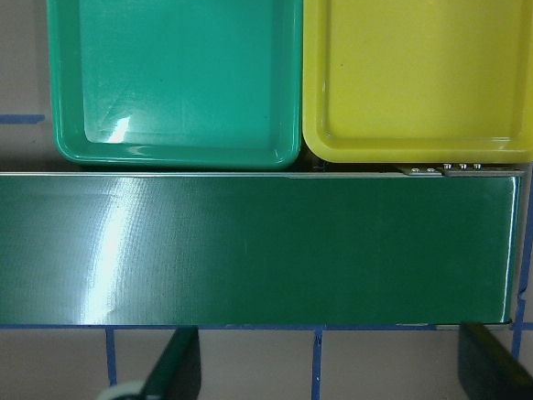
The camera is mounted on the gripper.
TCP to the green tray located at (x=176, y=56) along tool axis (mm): 301
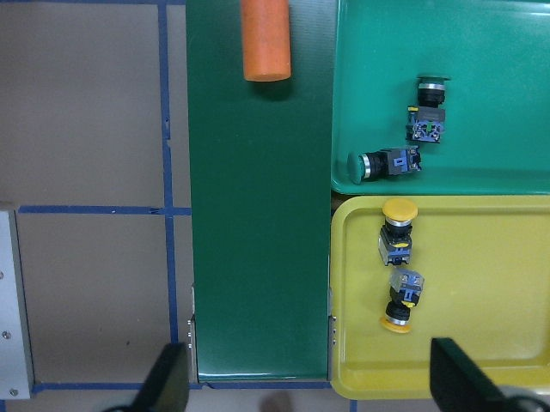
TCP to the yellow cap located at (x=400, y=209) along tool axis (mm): 294
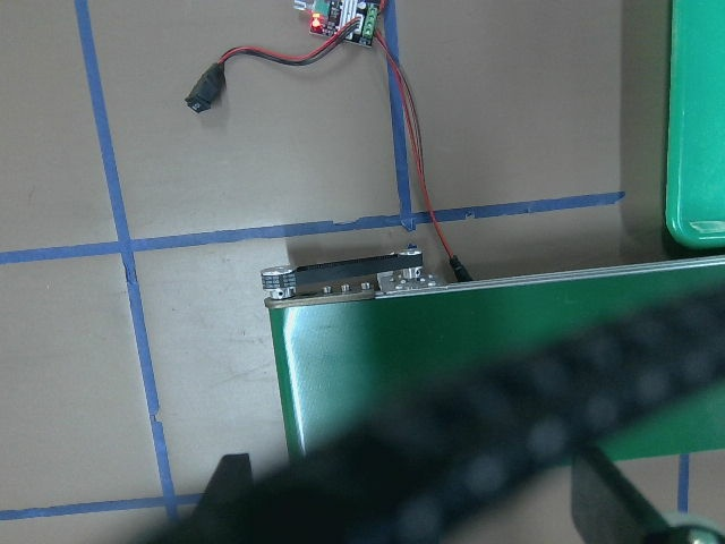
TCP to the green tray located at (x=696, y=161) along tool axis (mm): 292
